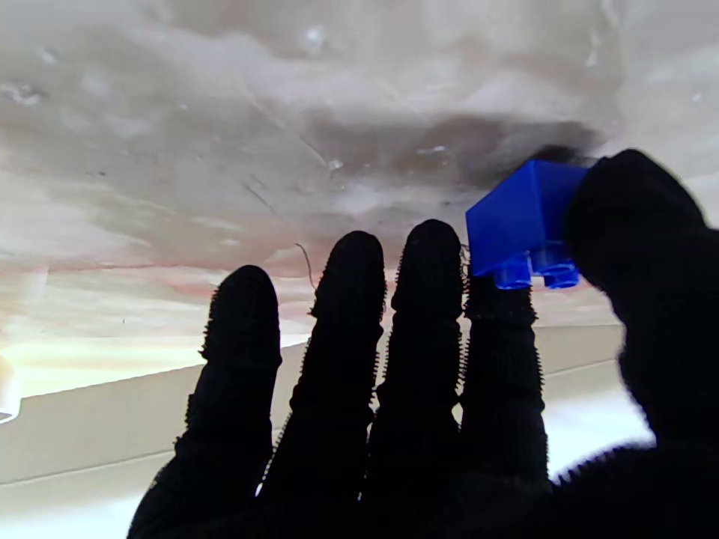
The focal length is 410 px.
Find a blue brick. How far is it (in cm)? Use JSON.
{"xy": [521, 229], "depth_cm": 10.5}
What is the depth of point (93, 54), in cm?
7.0
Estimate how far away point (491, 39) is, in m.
0.073
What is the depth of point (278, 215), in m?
0.136
